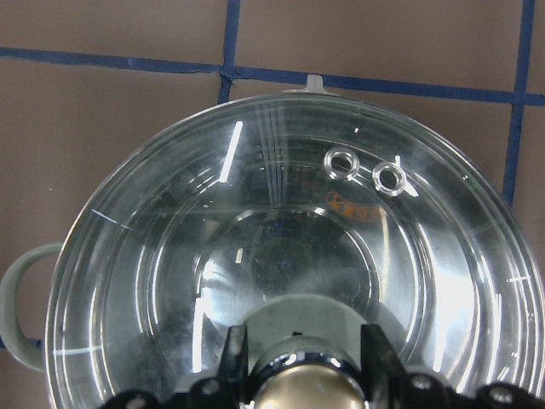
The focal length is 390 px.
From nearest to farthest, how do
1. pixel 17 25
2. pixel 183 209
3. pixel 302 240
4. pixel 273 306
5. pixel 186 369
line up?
pixel 273 306, pixel 183 209, pixel 186 369, pixel 302 240, pixel 17 25

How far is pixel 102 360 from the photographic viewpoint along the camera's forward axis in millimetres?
199

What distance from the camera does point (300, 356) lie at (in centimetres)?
13.4

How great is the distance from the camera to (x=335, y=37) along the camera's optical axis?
32.1cm

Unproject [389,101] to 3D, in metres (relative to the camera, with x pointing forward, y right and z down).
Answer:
(0.324, 0.092, -0.082)

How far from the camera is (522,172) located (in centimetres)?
32.7

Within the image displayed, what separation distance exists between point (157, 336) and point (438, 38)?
0.308m

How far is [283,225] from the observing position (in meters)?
0.286

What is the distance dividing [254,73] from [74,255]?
7.98 inches

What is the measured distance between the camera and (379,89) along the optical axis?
0.323 m

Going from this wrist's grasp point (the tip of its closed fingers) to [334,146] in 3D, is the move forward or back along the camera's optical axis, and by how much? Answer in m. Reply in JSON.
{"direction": "forward", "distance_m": 0.053}

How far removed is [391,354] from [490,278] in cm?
10.1

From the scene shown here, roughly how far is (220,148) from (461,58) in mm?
235

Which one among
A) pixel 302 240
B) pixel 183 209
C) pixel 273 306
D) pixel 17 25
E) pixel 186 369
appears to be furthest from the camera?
pixel 17 25

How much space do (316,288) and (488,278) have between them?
11.9 centimetres

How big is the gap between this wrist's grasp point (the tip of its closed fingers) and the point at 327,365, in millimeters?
28

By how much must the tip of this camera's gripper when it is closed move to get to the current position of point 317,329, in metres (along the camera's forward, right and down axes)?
(-0.006, 0.005, -0.010)

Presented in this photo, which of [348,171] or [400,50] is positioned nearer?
[348,171]

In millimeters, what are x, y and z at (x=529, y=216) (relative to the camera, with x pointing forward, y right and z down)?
(329, 211, 12)

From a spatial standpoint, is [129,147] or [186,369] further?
[129,147]

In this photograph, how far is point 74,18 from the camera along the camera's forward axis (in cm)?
31.7

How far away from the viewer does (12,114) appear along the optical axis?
1.054 feet

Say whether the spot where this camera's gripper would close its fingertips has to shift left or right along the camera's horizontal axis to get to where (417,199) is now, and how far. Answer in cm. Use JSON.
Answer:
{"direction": "right", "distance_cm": 6.6}

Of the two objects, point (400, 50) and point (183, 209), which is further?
point (400, 50)

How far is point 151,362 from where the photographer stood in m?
0.224

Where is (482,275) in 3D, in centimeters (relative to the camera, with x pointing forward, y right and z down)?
(20.4, 10.6, 3.8)

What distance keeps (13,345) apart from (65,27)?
247mm
